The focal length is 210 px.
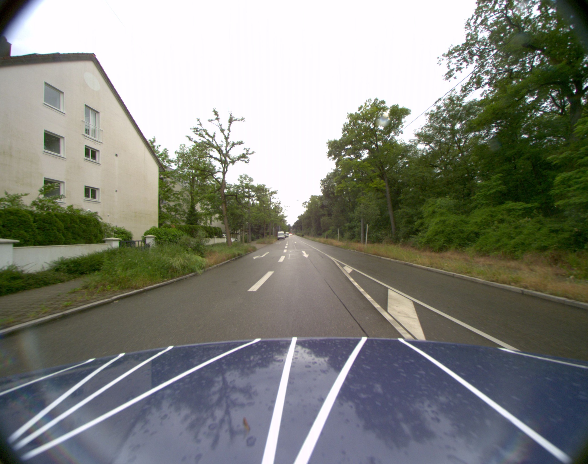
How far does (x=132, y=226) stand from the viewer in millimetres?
16762

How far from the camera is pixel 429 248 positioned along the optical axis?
1656cm

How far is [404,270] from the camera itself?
9.47 metres

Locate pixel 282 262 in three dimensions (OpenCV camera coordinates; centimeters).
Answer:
(-72, 165, 1185)

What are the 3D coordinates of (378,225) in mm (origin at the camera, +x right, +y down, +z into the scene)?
(11908, -1325, 29635)

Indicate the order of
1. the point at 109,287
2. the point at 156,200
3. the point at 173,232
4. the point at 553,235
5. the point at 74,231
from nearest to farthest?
the point at 109,287 < the point at 74,231 < the point at 553,235 < the point at 173,232 < the point at 156,200

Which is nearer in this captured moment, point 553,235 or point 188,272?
point 188,272

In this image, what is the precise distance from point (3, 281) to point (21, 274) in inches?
47.9

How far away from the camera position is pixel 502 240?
1205 centimetres

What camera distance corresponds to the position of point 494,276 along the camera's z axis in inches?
267

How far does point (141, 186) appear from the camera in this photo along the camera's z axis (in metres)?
17.7

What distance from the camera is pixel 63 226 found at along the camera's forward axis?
8159mm

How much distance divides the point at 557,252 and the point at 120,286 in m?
17.5

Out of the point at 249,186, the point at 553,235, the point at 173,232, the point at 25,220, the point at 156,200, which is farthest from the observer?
the point at 156,200

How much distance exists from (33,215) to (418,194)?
27.2 m

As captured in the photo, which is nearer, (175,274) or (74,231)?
(175,274)

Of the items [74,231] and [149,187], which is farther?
[149,187]

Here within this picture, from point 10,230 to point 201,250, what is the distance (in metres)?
6.14

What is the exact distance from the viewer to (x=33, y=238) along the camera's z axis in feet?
23.4

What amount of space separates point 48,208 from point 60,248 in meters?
1.80

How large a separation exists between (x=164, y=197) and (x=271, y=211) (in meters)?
18.2

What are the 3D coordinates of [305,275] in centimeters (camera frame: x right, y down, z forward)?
(42, 162, 814)

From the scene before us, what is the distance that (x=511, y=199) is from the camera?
17959 mm
